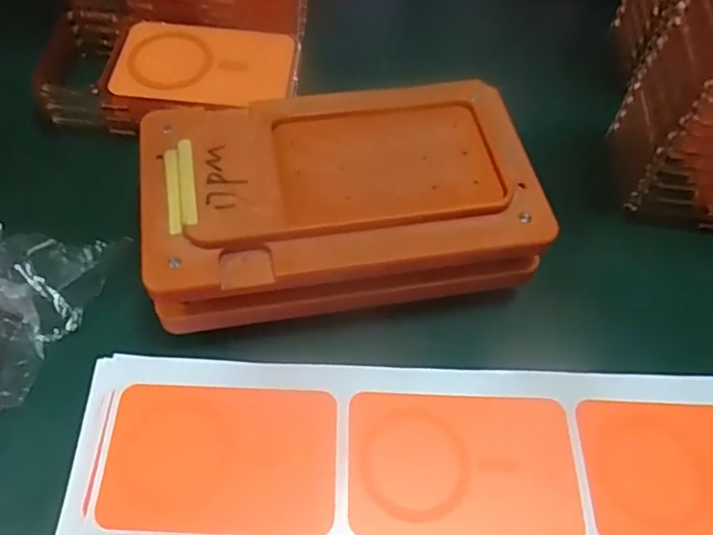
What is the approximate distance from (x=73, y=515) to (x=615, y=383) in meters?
0.277

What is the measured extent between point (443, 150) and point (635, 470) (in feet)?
0.606

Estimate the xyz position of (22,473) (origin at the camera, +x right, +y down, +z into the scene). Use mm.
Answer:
(-158, 97, 282)

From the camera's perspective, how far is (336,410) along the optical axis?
0.311 m

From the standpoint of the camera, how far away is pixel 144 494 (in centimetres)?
28.4

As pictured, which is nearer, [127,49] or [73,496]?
[73,496]

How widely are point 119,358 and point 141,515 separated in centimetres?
8.1

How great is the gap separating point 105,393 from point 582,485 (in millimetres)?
241

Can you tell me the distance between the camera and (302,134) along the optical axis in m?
0.319

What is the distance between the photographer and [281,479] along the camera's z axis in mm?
293

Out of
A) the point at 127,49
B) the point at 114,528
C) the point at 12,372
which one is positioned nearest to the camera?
the point at 114,528

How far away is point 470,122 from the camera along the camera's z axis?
0.335m

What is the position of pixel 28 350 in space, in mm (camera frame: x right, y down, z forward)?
(-171, 43, 311)

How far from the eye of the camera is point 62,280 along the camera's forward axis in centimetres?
32.2

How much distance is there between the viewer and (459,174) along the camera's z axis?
12.41 inches

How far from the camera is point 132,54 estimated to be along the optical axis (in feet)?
1.287

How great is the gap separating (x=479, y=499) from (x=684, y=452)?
0.352 feet

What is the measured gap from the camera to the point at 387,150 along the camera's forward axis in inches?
12.66

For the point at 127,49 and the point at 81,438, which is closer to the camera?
the point at 81,438

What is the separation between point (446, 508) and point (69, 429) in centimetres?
18.8

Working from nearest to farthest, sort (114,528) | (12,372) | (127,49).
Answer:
(114,528), (12,372), (127,49)

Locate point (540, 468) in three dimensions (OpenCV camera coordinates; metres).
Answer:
(0.089, 0.097, 0.302)
